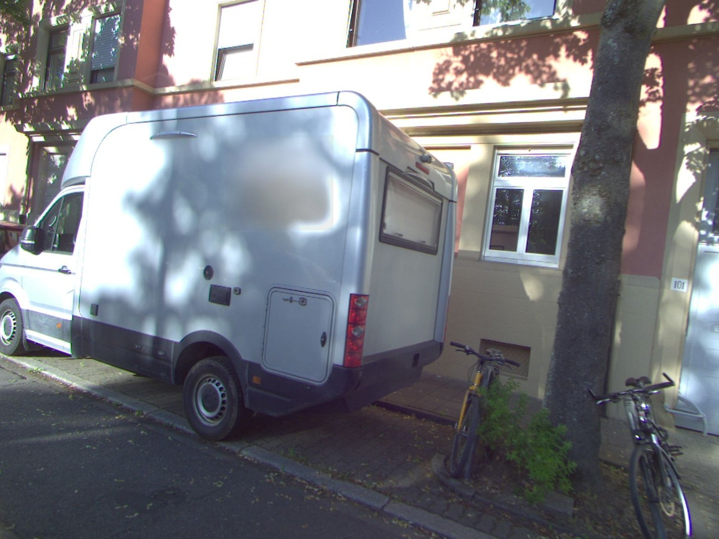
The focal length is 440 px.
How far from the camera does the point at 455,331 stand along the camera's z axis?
6868 millimetres

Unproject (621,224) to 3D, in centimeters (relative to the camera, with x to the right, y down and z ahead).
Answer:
(206, -34, 344)

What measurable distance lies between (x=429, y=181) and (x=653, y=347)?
3.94 m

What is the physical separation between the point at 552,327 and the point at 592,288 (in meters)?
2.96

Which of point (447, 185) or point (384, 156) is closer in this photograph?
point (384, 156)

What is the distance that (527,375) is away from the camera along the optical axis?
648cm

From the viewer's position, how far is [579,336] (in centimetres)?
352

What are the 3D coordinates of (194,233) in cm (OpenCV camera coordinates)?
(-145, -30, 396)

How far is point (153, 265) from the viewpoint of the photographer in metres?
4.26

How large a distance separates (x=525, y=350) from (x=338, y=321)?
4.34 meters

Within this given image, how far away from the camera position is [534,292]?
636cm

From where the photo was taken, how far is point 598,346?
346 centimetres

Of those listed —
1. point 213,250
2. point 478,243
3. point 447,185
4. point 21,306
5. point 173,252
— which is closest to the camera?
point 213,250

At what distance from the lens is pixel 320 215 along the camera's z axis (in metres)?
3.23

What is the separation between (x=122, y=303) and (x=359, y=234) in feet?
9.08

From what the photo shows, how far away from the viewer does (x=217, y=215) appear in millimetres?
3836

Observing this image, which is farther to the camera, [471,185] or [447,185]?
[471,185]

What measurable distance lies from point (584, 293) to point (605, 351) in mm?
474

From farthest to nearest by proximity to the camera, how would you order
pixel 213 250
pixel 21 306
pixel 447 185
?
pixel 21 306, pixel 447 185, pixel 213 250

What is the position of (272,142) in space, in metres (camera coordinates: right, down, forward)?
(-0.69, -0.97, 3.58)

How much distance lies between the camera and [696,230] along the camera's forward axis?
18.3ft

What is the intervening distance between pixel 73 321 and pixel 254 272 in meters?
2.55

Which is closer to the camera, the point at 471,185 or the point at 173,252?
the point at 173,252
